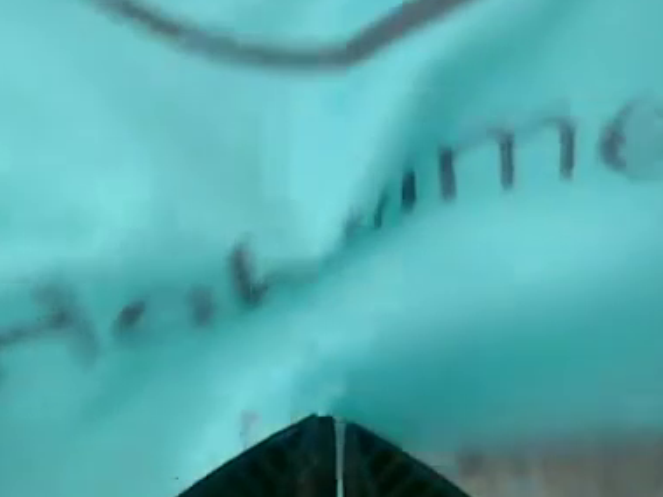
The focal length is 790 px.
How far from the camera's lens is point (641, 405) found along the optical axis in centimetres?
13.7

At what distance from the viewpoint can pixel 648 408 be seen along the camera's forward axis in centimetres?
13.8

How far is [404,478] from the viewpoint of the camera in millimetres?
113

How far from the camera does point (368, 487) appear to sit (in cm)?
11.2

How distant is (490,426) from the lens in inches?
5.34

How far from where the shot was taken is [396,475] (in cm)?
11.4

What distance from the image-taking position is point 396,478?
113mm
